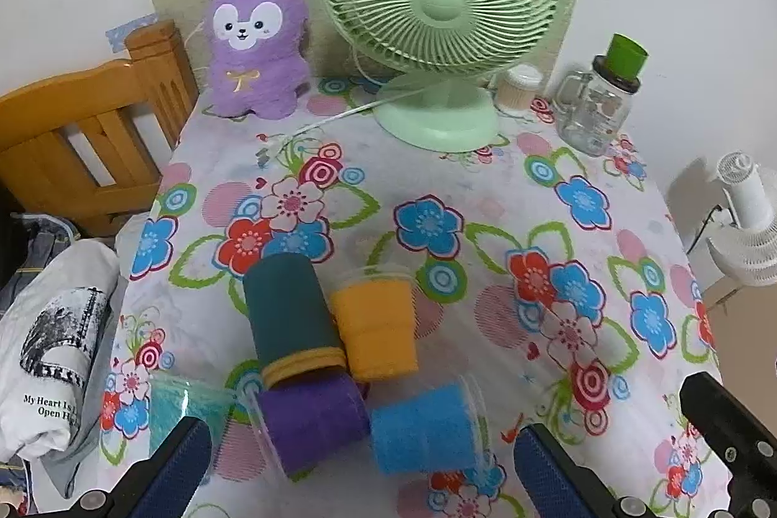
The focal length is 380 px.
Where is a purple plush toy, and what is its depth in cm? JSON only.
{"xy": [254, 42], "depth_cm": 36.6}
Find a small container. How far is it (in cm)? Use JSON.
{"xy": [519, 89], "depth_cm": 43.9}
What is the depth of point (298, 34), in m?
0.382
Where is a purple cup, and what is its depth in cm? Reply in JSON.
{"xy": [311, 427], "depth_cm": 25.3}
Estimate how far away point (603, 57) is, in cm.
34.4
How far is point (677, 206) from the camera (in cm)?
71.7
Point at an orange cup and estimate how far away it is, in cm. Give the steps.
Location: (376, 324)
Edge pixels: (369, 280), (384, 380)
Size in the image = sqrt((384 - 369)^2 + (380 - 280)^2) = 101 px
Physical size: about 7.6 cm
Depth = focal length * physical size / size in the image = 380 * 7.6 / 101 = 28.6 cm
